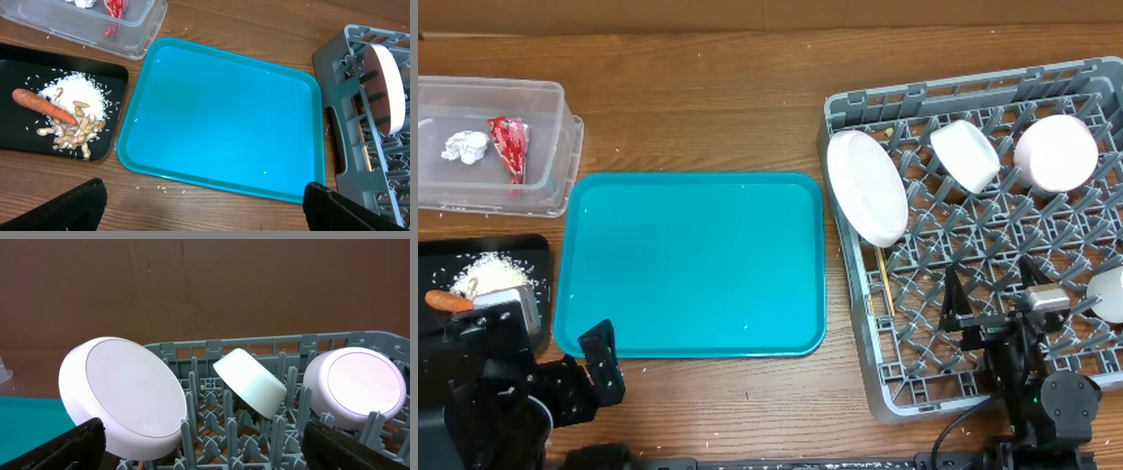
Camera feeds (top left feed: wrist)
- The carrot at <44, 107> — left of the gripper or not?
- Yep
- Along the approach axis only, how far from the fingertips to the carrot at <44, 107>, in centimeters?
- About 25.4 cm
